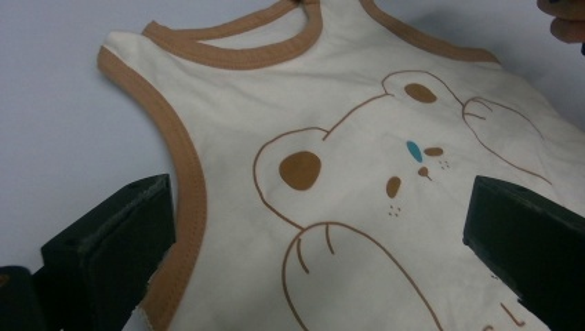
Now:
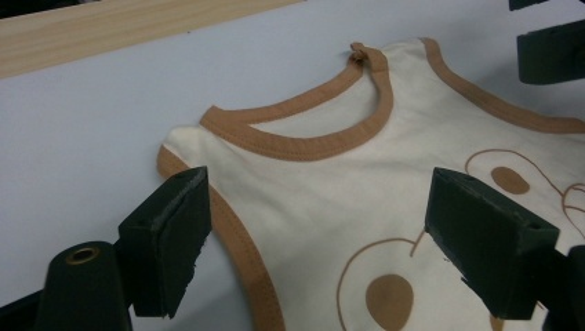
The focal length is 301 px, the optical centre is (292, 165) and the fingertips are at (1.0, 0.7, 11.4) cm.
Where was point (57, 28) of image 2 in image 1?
out of view
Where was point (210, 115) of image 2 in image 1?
[150, 28]
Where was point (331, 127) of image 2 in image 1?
[262, 43]
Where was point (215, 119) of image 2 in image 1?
[155, 31]
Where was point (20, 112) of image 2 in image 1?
out of view
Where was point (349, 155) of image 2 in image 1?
[278, 67]
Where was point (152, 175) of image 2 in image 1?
[94, 74]
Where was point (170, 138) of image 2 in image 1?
[109, 40]
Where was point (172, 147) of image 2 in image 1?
[112, 48]
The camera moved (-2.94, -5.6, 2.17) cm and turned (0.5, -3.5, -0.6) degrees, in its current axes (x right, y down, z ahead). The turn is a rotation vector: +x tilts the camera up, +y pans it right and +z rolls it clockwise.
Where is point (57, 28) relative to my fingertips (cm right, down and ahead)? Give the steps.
Same point in image 1: out of view, so can't triangulate
Estimated depth ≈ 23.0 cm
Right of the camera ≈ -18.2 cm
Down from the camera ≈ -10.6 cm
From the fingertips = (right, down, depth) - fingertips = (-18.2, -10.6, 23.0) - (1.0, 0.7, 11.4) = (-19.2, -11.3, 11.6) cm
Between the fingers? no
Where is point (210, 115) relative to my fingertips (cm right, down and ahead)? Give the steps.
Same point in image 1: (150, 28)
Lens distortion: small
With the camera's turn undone = (150, 28) rotated by (-0.5, 3.5, 0.6) degrees = (174, 33)
Disparity in y = 33 - 115 = -82 px
Pixels from centre = 33 - 165 = -132 px
Depth = (focal length * move down - pixels from centre * move ahead) / disparity = (301 * (-5.6) - (-132) * 2.17) / (-82) = (-1685.6 - (-286.44)) / (-82) = -1399.16 / (-82) = 17.1 cm
Right of the camera = (x - centre x) * depth / focal length = (210 - 292) * 17.1 / 301 = -4.7 cm
Down from the camera = (y - centre y) * depth / focal length = (115 - 165) * 17.1 / 301 = -2.8 cm
From the fingertips = (right, down, depth) - fingertips = (-4.7, -2.8, 17.1) - (1.0, 0.7, 11.4) = (-5.7, -3.5, 5.7) cm
Between the fingers? no
